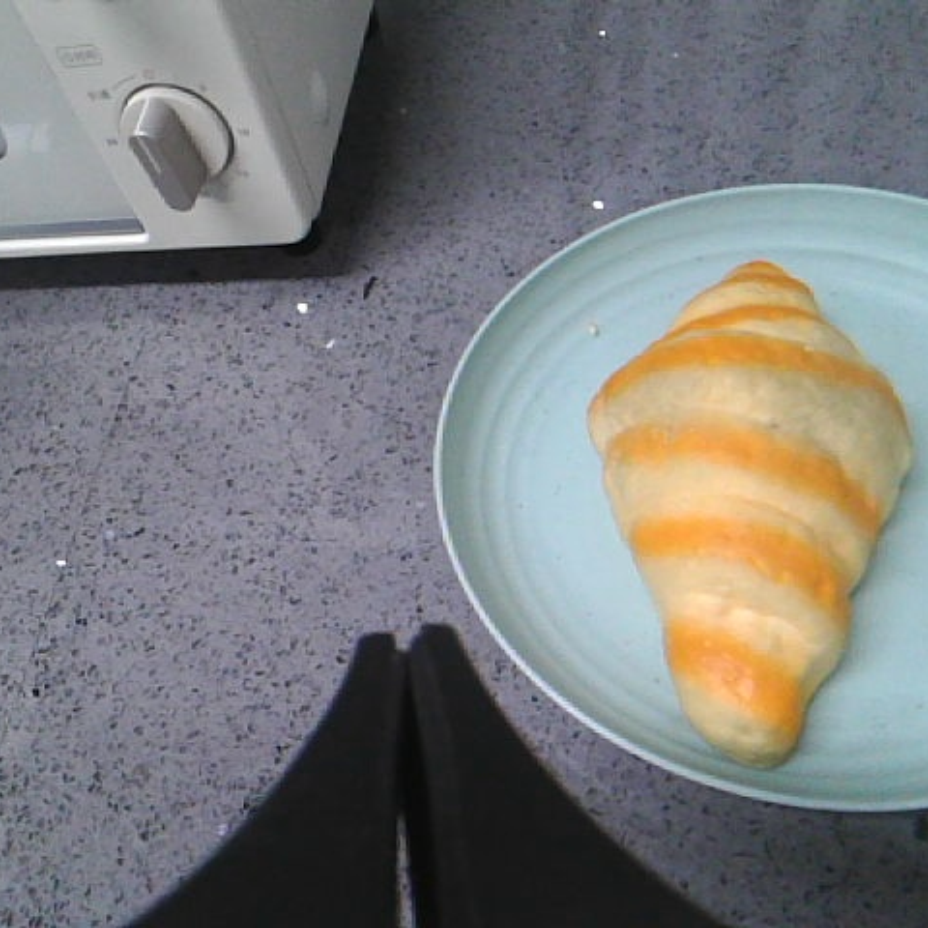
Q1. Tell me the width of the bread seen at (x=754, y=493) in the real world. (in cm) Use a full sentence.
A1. The real width of the bread seen at (x=754, y=493) is roughly 7.7 cm.

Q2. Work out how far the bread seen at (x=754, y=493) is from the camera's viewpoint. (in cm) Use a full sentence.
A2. The bread seen at (x=754, y=493) is at a depth of 23.6 cm.

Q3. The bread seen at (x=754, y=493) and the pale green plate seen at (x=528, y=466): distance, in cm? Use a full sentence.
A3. Between the bread seen at (x=754, y=493) and the pale green plate seen at (x=528, y=466), the distance is 8.1 cm.

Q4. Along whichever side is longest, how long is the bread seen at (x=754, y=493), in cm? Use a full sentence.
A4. The real-world length of the bread seen at (x=754, y=493) comes to approximately 11.5 cm.

